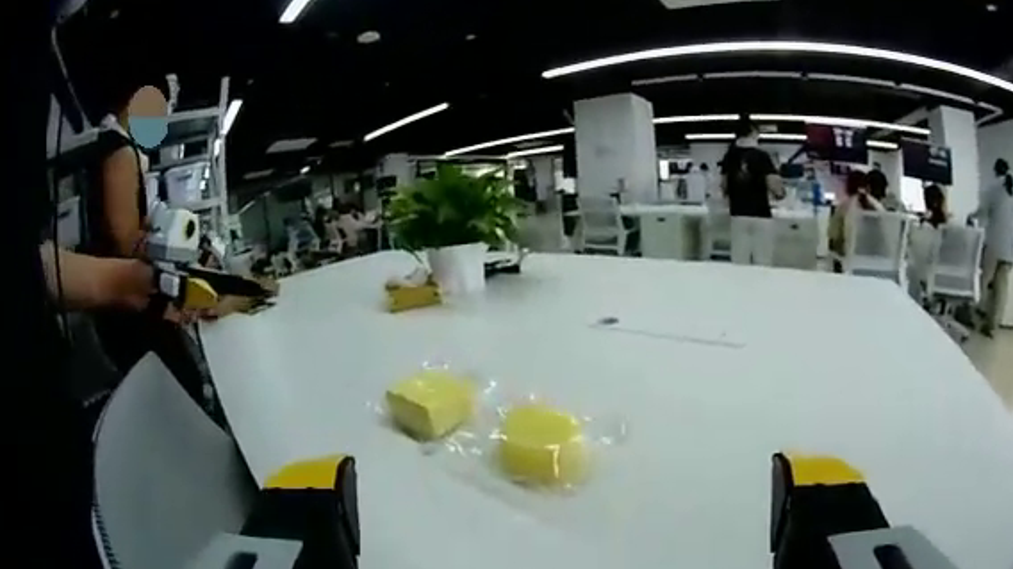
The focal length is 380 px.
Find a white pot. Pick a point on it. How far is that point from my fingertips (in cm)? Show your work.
Where the fingertips would meet: pixel (594, 449), depth ≈ 12.8 cm
White pot: pixel (459, 264), depth ≈ 90.0 cm
Forward = object depth - fingertip depth = 90.0 - 12.8 = 77.2 cm
Right of the fingertips ≈ -26.5 cm
Down from the fingertips ≈ -13.0 cm
Straight-line distance = √(forward² + right² + down²) = √(77.2² + (-26.5)² + (-13.0)²) = 82.7 cm
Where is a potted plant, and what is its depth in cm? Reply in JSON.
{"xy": [455, 213], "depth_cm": 86.0}
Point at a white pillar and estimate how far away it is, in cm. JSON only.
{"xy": [614, 123], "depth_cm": 538.0}
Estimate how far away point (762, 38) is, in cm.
282.7
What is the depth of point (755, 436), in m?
0.331
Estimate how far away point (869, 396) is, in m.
0.342
